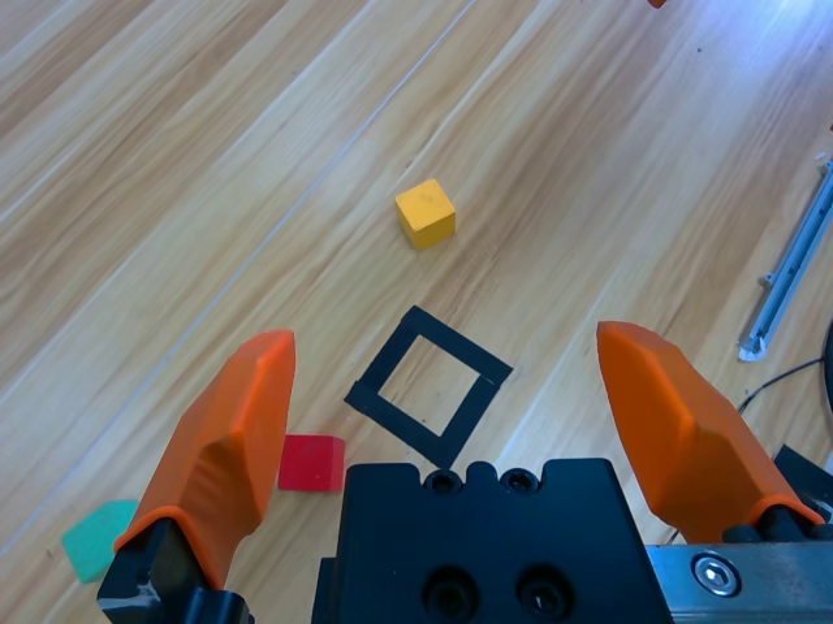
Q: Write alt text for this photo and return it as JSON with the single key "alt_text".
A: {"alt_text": "Orange gripper fingers above a wooden surface with colored blocks and a square outlined in black tape"}
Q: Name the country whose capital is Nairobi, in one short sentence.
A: Nairobi is the capital of Kenya.
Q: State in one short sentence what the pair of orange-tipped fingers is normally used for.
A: They are normally used for gripping and picking up objects.
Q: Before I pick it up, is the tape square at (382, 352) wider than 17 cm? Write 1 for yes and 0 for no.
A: 0
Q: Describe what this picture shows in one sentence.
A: A gripper with two orange fingers is held over a wood-grain surface with yellow, red and green blocks around a black square outline.
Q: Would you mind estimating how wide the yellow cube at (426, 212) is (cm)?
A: 4.7
